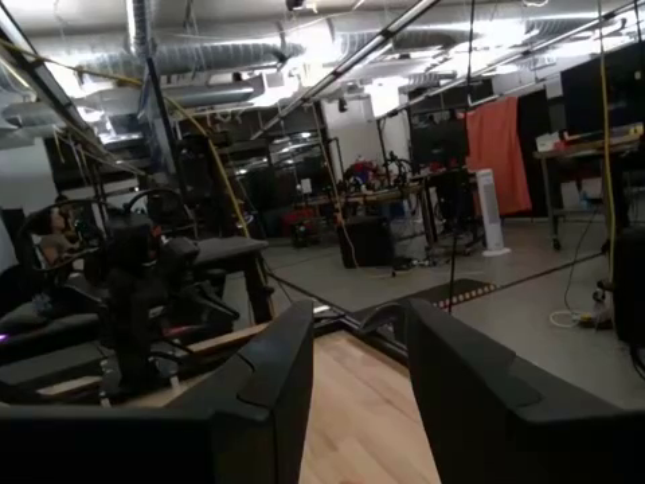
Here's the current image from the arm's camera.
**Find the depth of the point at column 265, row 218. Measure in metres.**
5.44 m.

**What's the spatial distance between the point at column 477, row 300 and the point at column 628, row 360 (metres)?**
1.27 m.

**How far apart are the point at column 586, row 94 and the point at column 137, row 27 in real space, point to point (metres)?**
2.94 m.

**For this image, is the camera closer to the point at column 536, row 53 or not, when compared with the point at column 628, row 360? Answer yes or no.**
No.

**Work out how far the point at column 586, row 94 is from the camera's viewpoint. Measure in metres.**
2.80 m.

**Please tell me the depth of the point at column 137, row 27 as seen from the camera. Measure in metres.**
2.90 m.

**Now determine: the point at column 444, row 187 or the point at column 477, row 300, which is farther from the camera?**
The point at column 444, row 187.

